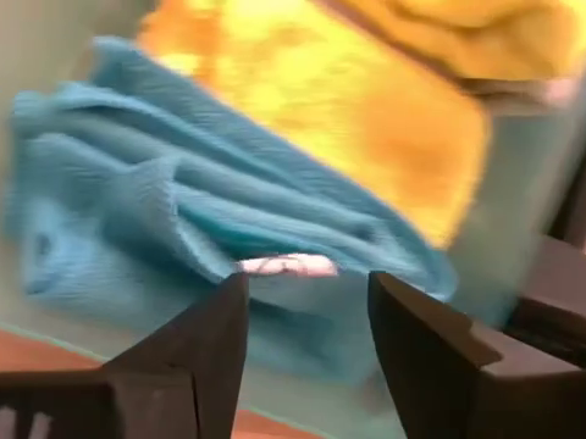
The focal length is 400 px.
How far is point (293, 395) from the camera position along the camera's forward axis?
202 mm

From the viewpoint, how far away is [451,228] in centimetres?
17.4

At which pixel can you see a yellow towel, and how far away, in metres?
(366,111), 0.161 metres

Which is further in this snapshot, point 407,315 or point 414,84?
point 414,84

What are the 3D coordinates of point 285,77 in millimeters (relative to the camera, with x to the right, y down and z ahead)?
(-3, -53, 147)

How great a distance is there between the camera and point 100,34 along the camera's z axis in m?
0.157

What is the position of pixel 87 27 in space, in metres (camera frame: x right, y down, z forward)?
(-0.083, -0.078, 0.155)

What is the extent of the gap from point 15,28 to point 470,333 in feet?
0.602

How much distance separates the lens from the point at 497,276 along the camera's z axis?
226 millimetres

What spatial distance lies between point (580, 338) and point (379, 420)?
0.114m

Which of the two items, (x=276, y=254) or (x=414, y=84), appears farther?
(x=414, y=84)

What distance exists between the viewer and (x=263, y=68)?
14.4cm

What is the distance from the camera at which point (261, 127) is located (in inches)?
5.53

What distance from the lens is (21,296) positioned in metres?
0.155

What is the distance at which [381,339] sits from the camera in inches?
3.76

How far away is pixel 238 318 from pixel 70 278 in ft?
0.264

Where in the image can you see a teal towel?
[184,232]

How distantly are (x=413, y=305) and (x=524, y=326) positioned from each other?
121 millimetres

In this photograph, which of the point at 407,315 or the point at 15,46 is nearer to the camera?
the point at 407,315
